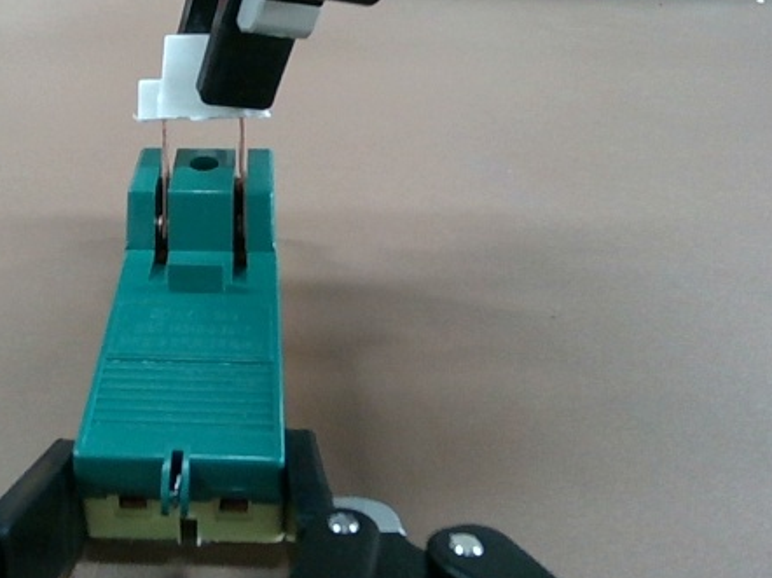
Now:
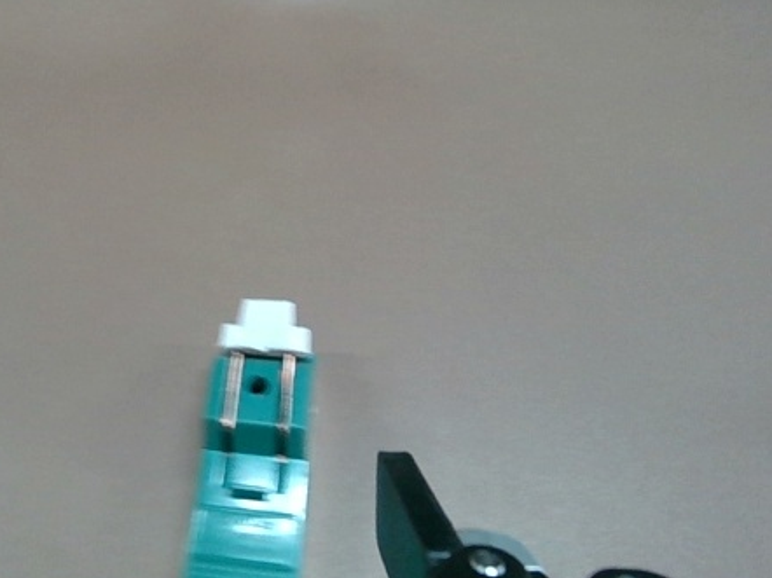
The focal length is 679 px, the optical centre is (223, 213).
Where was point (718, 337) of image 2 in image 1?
[734, 200]
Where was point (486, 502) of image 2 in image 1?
[520, 342]
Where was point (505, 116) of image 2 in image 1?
[449, 65]
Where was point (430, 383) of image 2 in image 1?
[418, 243]
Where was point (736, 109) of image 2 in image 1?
[670, 62]
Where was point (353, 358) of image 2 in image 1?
[317, 226]
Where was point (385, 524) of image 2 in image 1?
on the gripper
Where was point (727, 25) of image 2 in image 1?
[638, 21]
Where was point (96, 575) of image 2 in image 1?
out of view
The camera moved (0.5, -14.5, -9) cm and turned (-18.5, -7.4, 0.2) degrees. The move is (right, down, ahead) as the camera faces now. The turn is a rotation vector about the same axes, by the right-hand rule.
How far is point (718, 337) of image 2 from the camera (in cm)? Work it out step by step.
Match in image 1: (734, 200)
Lens distortion: small
Corrected for the turn = (734, 200) rotated by (18.5, 7.4, -0.2) degrees = (929, -48)
Disparity in y = -48 − 337 = -385 px
Pixels from centre = -48 − 213 = -261 px
Depth = (focal length × move down − pixels from centre × move ahead) ÷ disparity = (679 × (-14.5) − (-261) × (-9)) ÷ (-385) = (-9845.5 − 2349) ÷ (-385) = -12194.5 ÷ (-385) = 31.7 cm
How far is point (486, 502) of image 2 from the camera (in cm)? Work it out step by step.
Match in image 1: (520, 342)
Lens distortion: small
Corrected for the turn = (520, 342) rotated by (18.5, 7.4, -0.2) degrees = (629, 120)
Disparity in y = 120 − 502 = -382 px
Pixels from centre = 120 − 213 = -93 px
Depth = (focal length × move down − pixels from centre × move ahead) ÷ disparity = (679 × (-14.5) − (-93) × (-9)) ÷ (-382) = (-9845.5 − 837) ÷ (-382) = -10682.5 ÷ (-382) = 28.0 cm
